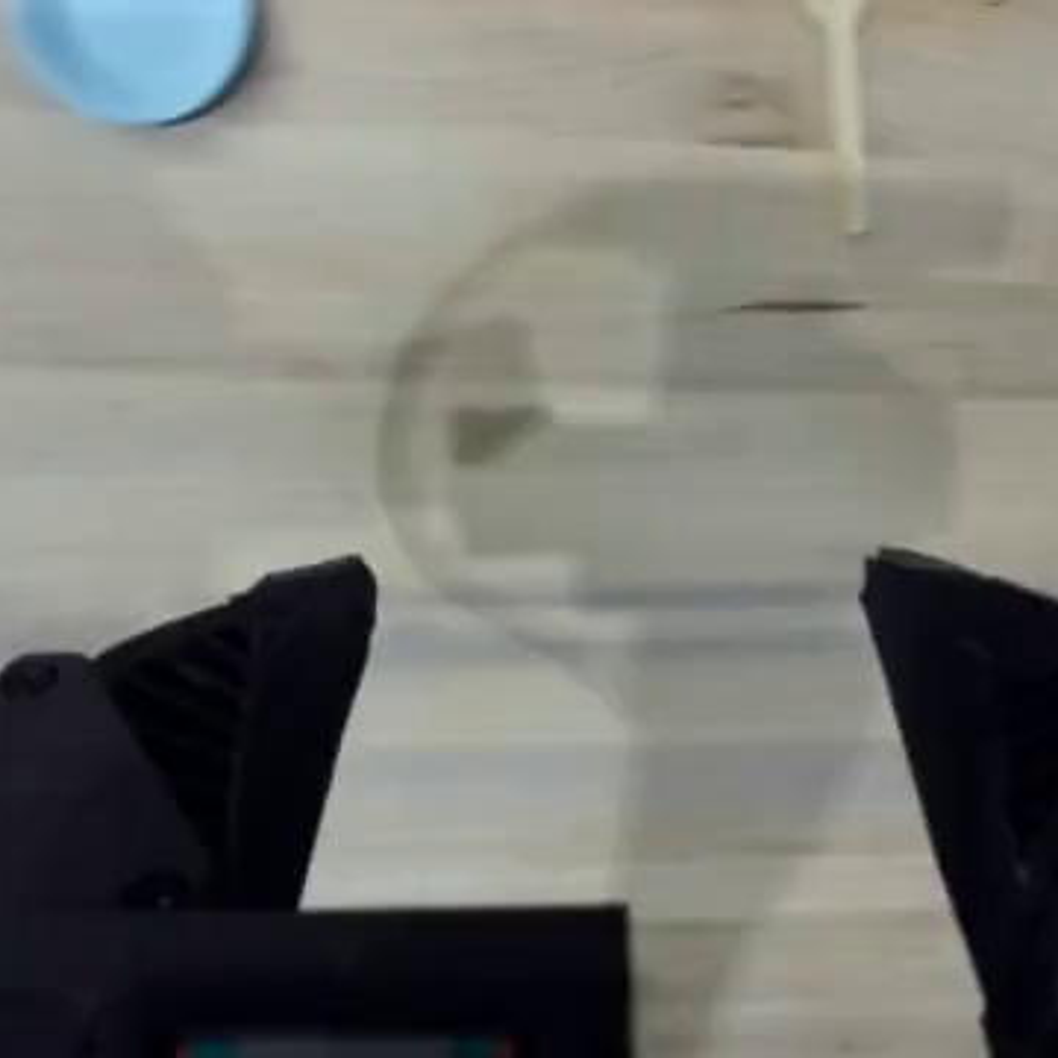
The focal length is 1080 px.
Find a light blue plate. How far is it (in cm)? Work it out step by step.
Location: (139, 60)
Edge pixels: (27, 63), (245, 63)
Span in pixels = 245 - 27 = 218 px
Real span ~ 7.2 cm
Distance from the camera = focal length * real span / span in pixels = 1080 * 7.2 / 218 = 35.7 cm
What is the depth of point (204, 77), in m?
0.375
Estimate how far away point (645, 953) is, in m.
0.467
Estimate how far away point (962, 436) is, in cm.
43.9
